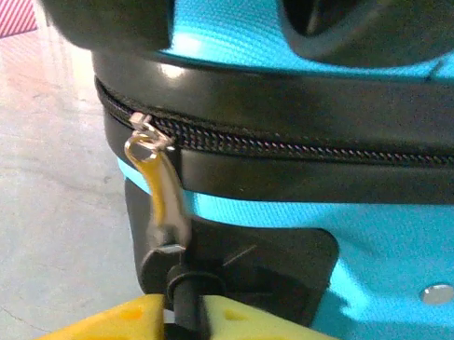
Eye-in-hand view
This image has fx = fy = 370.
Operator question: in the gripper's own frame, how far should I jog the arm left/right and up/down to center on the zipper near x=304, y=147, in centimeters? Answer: right: 2.8, up: 4.1
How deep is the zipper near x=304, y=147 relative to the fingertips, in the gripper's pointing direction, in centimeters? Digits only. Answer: 1.1
